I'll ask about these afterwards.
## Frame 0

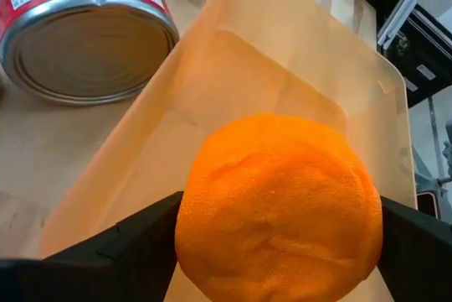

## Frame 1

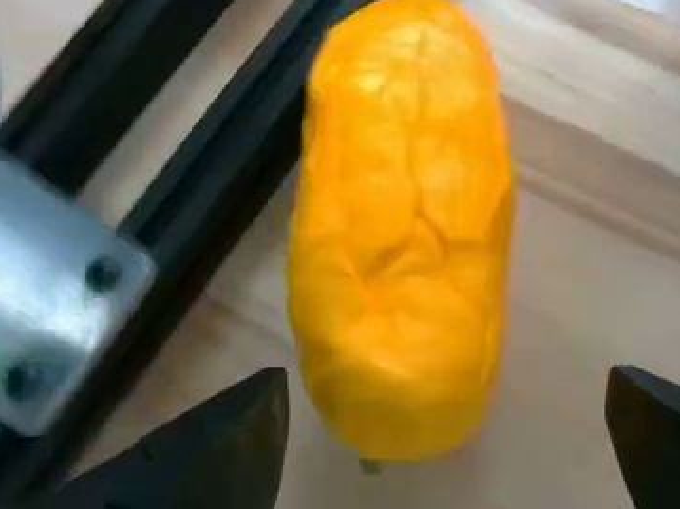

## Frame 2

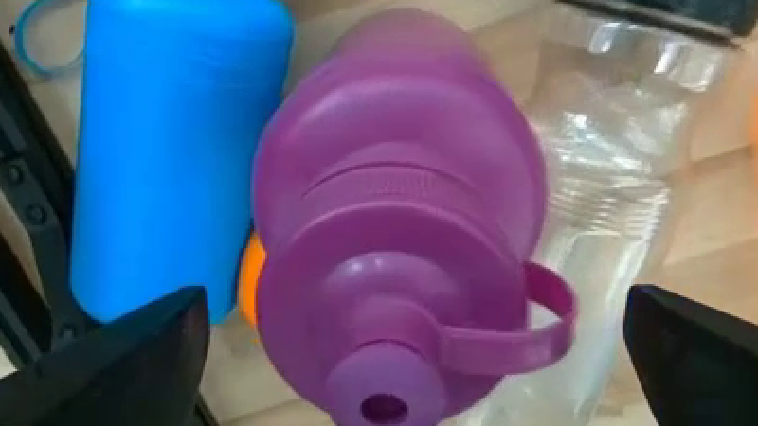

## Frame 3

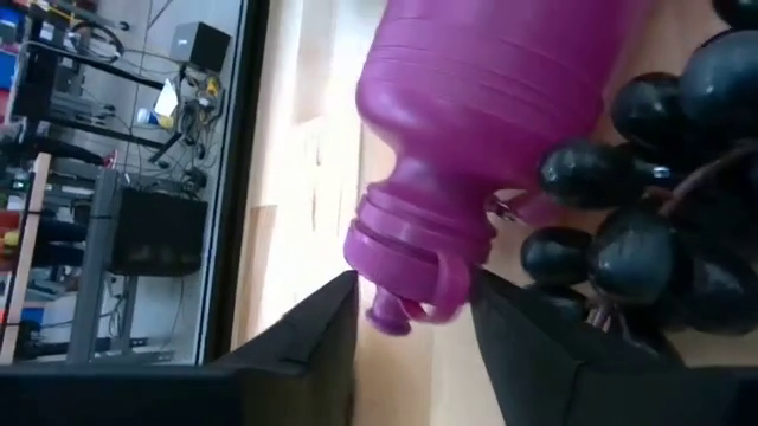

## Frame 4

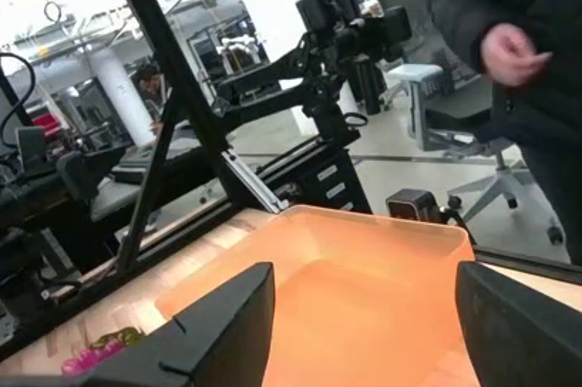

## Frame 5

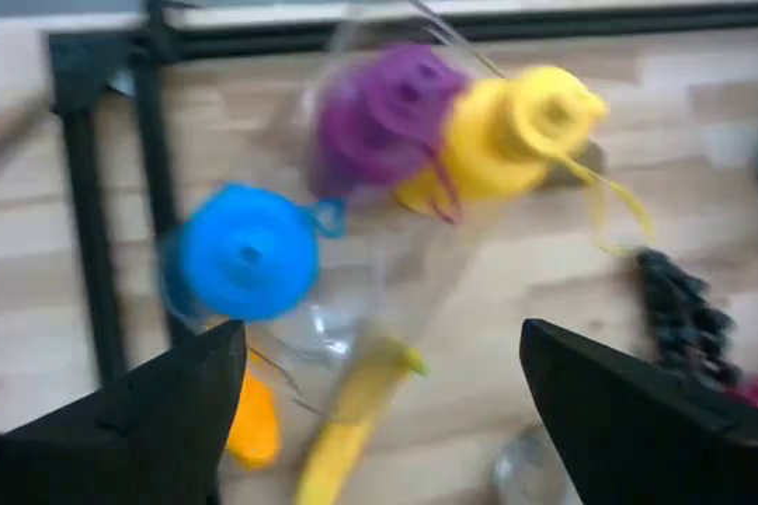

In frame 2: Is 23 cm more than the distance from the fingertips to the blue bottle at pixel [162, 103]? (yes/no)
Yes.
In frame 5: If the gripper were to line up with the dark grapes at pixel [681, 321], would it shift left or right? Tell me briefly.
Right for the dark grapes at pixel [681, 321].
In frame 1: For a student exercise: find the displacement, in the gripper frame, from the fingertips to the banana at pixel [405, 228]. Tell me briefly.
It's 0.8 cm left, 2.5 cm up and 1.6 cm forward.
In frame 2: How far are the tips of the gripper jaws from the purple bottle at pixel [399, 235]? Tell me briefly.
Looks like 2.1 cm.
